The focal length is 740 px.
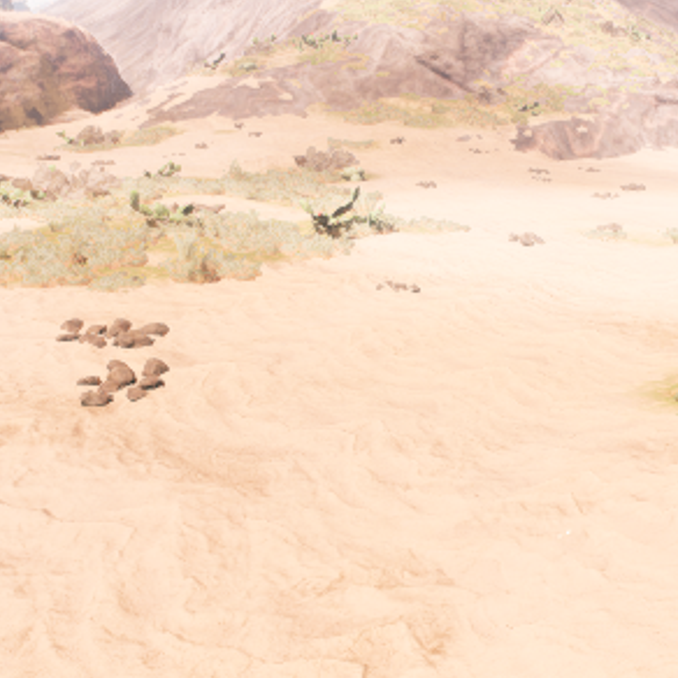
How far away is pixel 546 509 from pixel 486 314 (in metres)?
3.73

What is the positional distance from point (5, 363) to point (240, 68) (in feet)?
70.7

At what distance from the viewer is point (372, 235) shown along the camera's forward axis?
1058cm

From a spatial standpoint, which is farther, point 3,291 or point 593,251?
point 593,251

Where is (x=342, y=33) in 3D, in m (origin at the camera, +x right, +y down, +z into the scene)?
(0.33, -10.76, 27.56)

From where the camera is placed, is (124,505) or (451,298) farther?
(451,298)

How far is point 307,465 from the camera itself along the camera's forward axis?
158 inches

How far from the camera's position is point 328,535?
332 centimetres

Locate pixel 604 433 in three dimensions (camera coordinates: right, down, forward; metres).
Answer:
(1.52, 0.54, 4.04)

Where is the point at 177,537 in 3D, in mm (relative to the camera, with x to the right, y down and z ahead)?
(-686, 878, 3314)

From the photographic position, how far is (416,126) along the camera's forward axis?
22.1 m

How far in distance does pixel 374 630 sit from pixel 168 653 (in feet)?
2.39

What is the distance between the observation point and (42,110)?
24.4 metres

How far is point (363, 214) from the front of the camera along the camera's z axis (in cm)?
1223

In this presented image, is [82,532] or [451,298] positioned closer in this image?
[82,532]

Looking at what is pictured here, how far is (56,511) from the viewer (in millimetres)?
3581

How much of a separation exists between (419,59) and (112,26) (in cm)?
3673

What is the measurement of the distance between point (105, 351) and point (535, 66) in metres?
25.2

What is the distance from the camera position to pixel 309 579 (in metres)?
2.98

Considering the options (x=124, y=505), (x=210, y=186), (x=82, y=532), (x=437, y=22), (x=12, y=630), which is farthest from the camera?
(x=437, y=22)

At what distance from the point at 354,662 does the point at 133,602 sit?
0.97 metres

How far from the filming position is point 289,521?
11.3ft

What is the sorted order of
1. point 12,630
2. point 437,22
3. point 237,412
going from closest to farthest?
point 12,630 < point 237,412 < point 437,22
